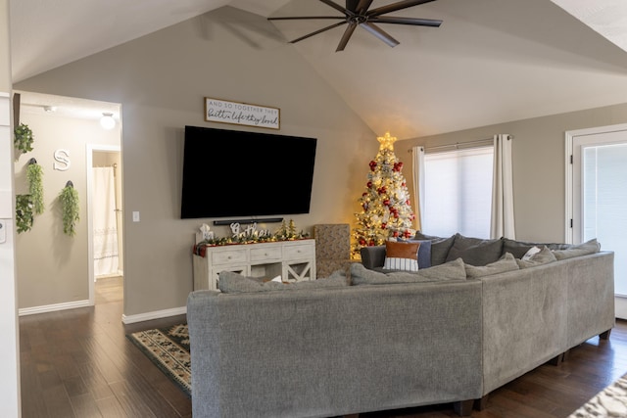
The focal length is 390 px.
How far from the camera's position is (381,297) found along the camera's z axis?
236 cm

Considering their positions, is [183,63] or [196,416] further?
[183,63]

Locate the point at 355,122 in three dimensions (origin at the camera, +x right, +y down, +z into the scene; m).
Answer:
(0.74, -1.52, 6.84)

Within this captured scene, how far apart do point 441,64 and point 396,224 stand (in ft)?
8.01

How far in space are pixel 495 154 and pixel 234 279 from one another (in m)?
4.57

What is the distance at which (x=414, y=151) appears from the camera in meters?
6.59

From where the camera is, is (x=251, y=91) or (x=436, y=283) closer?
(x=436, y=283)

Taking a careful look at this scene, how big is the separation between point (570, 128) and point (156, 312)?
5.62m

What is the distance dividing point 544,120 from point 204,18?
468cm

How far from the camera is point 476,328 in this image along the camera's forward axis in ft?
8.12

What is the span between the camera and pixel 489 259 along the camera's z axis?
4.45m

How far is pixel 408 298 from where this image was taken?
94.6 inches

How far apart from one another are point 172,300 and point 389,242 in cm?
287

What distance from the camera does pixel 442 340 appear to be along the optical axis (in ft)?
8.01

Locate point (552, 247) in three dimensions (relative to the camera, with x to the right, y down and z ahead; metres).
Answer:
(2.56, 0.41, 4.16)

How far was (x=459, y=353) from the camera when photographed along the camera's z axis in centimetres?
246

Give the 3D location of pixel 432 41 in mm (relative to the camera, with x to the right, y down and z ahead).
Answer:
(1451, -2043, 4723)

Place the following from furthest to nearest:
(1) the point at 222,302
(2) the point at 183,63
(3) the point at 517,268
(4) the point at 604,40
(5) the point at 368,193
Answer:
(5) the point at 368,193
(2) the point at 183,63
(4) the point at 604,40
(3) the point at 517,268
(1) the point at 222,302

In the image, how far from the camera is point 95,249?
732cm

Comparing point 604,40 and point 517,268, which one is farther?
point 604,40

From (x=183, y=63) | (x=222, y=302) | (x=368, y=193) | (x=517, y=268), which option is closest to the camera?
(x=222, y=302)

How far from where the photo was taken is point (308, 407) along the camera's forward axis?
2256 millimetres

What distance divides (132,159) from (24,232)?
1731 millimetres
